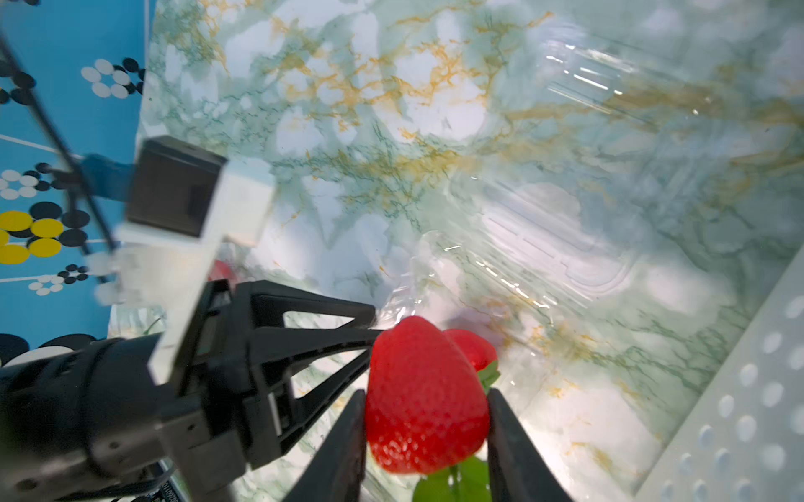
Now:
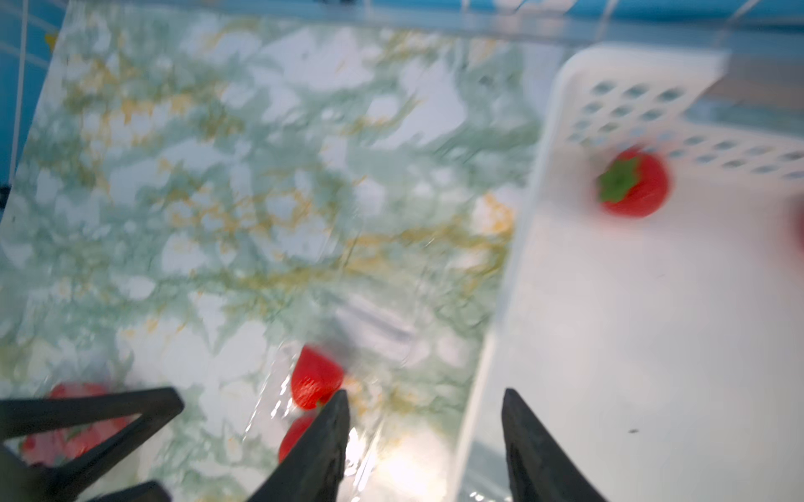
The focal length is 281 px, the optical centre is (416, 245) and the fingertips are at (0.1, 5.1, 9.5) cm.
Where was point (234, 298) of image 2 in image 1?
[352, 187]
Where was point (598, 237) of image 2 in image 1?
out of view
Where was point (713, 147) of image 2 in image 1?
out of view
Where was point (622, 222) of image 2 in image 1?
out of view
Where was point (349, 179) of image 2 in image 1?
[524, 17]
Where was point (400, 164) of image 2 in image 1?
out of view
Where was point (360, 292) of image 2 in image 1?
[523, 188]
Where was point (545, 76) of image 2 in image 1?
out of view
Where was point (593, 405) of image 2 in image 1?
out of view
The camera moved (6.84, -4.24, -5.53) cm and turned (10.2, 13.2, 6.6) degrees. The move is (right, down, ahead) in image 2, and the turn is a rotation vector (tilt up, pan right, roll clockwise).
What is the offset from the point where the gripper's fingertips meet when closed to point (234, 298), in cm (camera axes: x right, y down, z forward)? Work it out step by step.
Match in image 1: (352, 187)
Lens distortion: small, but non-square pixels can throw off triangulation
Depth by eye ≈ 26.4 cm
Right of the camera ≈ -17.2 cm
Down from the camera ≈ 4.7 cm
From the fingertips = (right, down, depth) − fingertips = (-17.2, 4.7, 26.4) − (0.1, 5.1, 9.5) = (-17.3, -0.4, 16.9) cm
Would closing now pinch that exact spot? no
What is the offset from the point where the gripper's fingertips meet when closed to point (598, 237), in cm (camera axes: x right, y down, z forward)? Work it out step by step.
Match in image 1: out of view, so can't triangulate
Depth by eye ≈ 20.0 cm
Right of the camera = (x − centre x) × depth / focal length = (598 − 416) × 20.0 / 281 = 13.0 cm
Down from the camera = (y − centre y) × depth / focal length = (237 − 245) × 20.0 / 281 = -0.6 cm
From the fingertips = (right, down, depth) − fingertips = (13.0, -0.6, 20.0) − (0.1, 5.1, 9.5) = (12.9, -5.7, 10.5) cm
Would closing now pinch that exact spot? no
